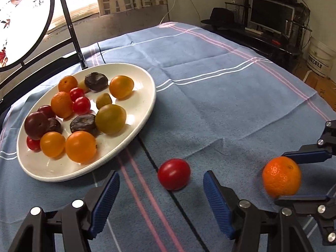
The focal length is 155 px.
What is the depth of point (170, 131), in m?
0.189
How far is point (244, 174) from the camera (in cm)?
14.7
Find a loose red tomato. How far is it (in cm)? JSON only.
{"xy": [174, 174], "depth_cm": 13.7}
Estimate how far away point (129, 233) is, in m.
0.125
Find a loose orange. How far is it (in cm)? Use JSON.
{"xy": [281, 176], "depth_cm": 10.0}
